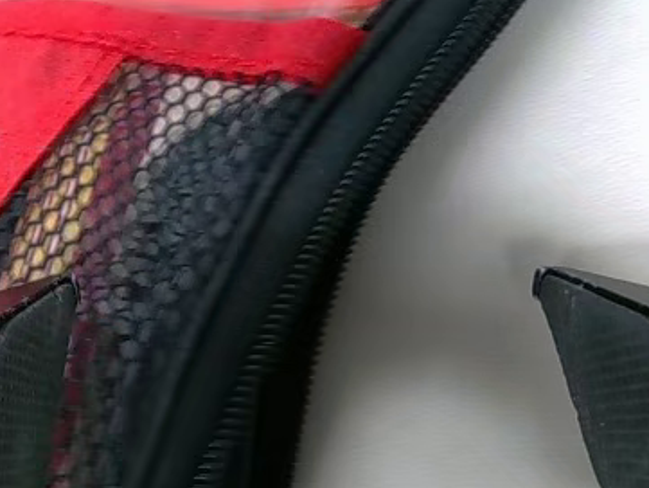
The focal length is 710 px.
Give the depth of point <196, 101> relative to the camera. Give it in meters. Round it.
0.12 m.

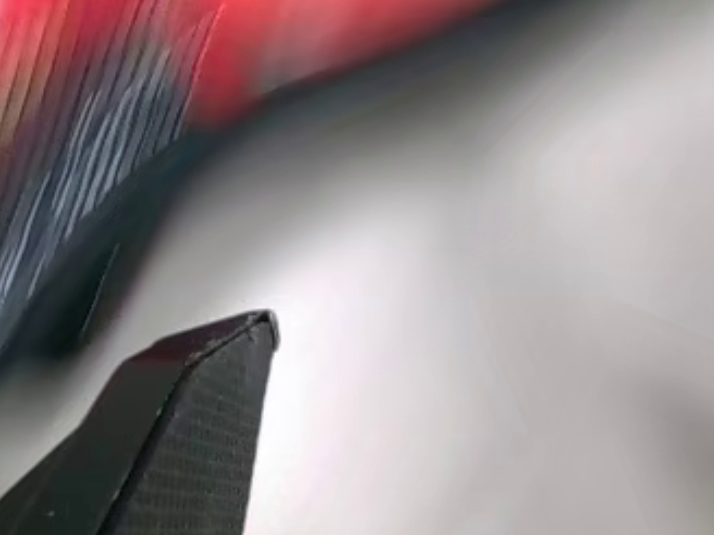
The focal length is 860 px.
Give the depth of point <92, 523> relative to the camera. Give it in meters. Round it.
0.06 m.

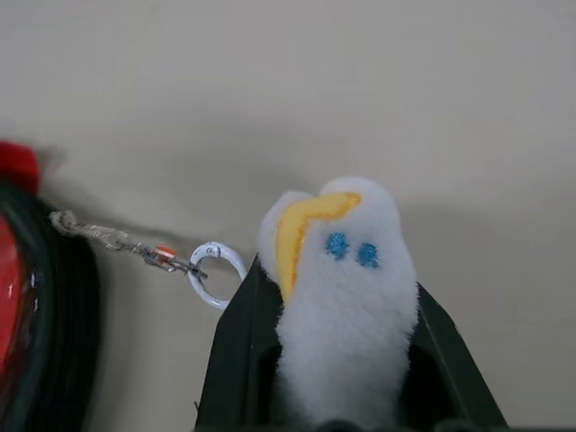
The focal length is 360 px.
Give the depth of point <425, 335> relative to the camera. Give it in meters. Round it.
0.06 m.

